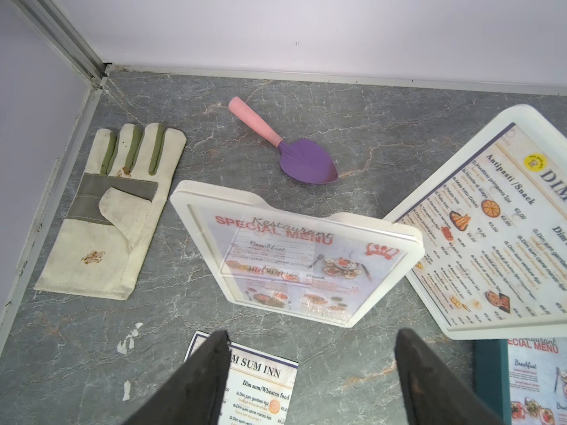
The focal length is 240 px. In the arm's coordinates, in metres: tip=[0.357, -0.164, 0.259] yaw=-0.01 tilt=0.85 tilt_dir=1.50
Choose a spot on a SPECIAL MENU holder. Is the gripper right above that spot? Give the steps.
SPECIAL MENU holder: pixel (380, 226)
Spot straight below the gripper: (296, 321)
Gap right in the image ≈ 0.048 m
Gap up in the image ≈ 0.058 m
Image right, in the arm's axes = (cos(yaw), sin(yaw)) = (cos(-0.01), sin(-0.01)) = (1.000, -0.010)
Image up, in the arm's axes = (-sin(yaw), cos(yaw)) = (0.010, 1.000)
Move = gap right · image right + gap up · image up = 0.048 · (1.000, -0.010) + 0.058 · (0.010, 1.000) = (0.049, 0.058) m
Target = tip + move = (0.357, -0.164) + (0.049, 0.058) = (0.406, -0.106) m
Length of the move = √(0.049² + 0.058²) = 0.076 m
Lined up (within 0.02 m)? 0.076 ≥ 0.02, so no
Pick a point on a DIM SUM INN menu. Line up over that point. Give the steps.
DIM SUM INN menu: pixel (539, 236)
Spot straight below the gripper: (296, 321)
Gap right in the image ≈ 0.193 m
Gap up in the image ≈ 0.064 m
Image right, in the arm's axes = (cos(yaw), sin(yaw)) = (cos(-0.01), sin(-0.01)) = (1.000, -0.010)
Image up, in the arm's axes = (-sin(yaw), cos(yaw)) = (0.010, 1.000)
Move = gap right · image right + gap up · image up = 0.193 · (1.000, -0.010) + 0.064 · (0.010, 1.000) = (0.194, 0.062) m
Target = tip + move = (0.357, -0.164) + (0.194, 0.062) = (0.551, -0.102) m
Length of the move = √(0.194² + 0.062²) = 0.204 m
Lined up to begin with (within 0.02 m)? 0.204 ≥ 0.02, so no
